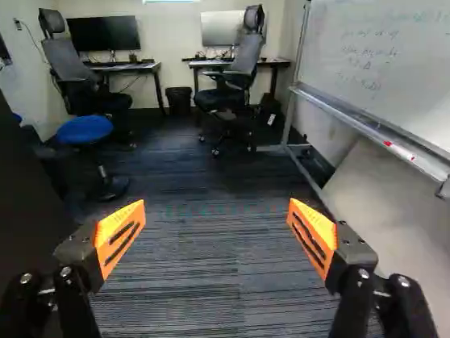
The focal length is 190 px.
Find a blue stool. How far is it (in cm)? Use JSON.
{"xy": [81, 132], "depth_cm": 117.7}
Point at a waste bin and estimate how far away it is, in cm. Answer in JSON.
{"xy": [178, 96], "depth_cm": 278.4}
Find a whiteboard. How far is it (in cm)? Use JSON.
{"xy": [383, 42], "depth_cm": 77.5}
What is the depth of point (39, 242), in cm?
68.0
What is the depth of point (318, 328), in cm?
78.7
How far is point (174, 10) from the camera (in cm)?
242.6
